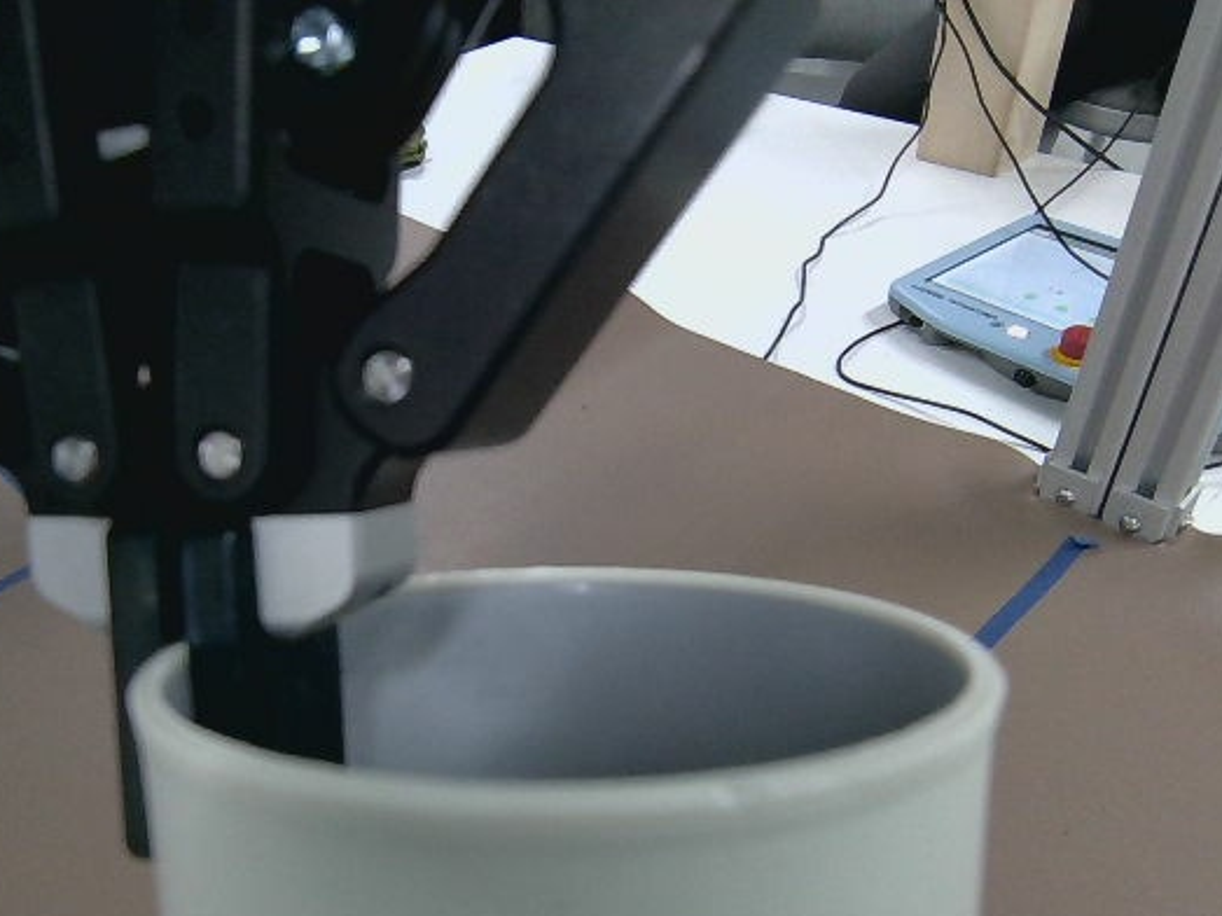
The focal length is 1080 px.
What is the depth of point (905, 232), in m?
1.058
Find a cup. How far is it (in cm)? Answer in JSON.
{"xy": [636, 861], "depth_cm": 8.8}
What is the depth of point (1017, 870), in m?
0.410
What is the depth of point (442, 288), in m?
0.105
